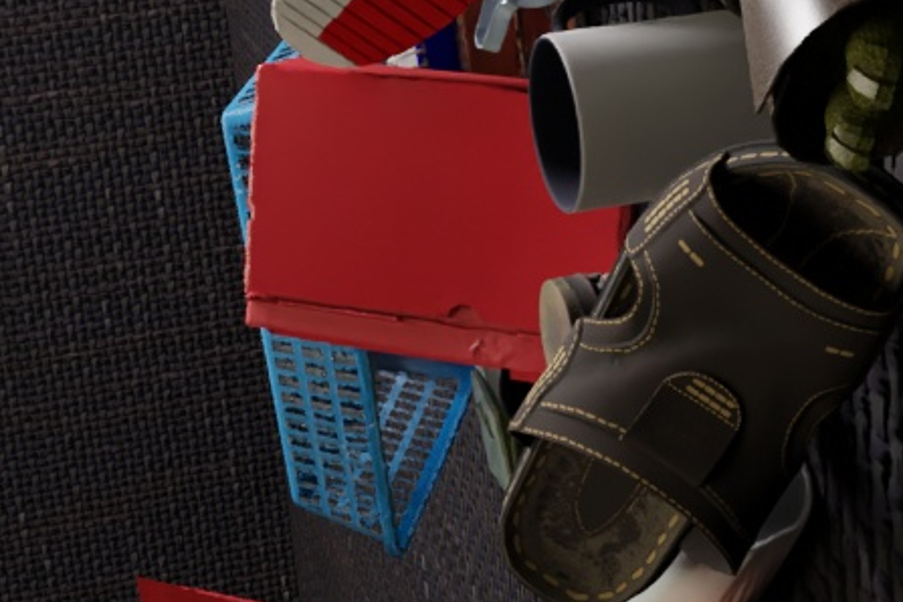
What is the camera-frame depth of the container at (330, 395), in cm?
131.9
